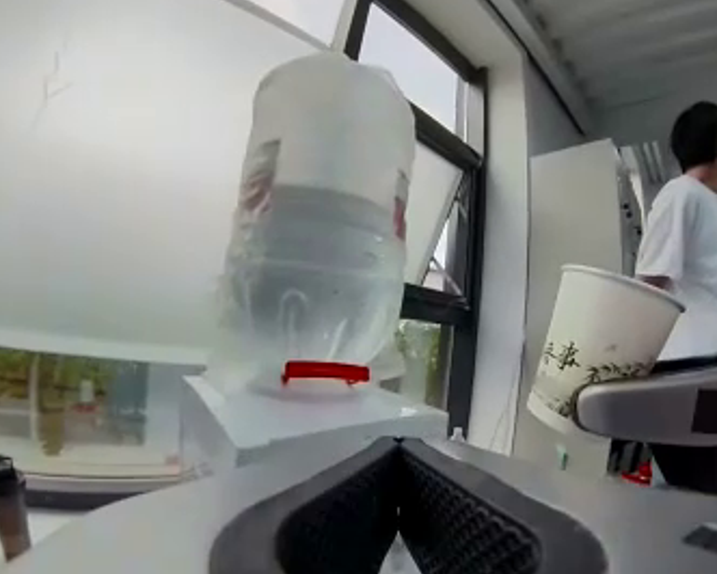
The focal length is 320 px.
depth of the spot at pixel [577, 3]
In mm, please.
Approximately 1265 millimetres
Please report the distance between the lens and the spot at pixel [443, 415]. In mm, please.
Approximately 424 millimetres
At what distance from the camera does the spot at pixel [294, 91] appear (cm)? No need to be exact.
Approximately 39 centimetres
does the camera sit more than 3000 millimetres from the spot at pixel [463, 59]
No
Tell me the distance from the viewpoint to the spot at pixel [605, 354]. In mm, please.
Approximately 134 millimetres
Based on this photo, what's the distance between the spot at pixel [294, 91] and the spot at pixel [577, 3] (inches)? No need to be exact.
Approximately 84 inches
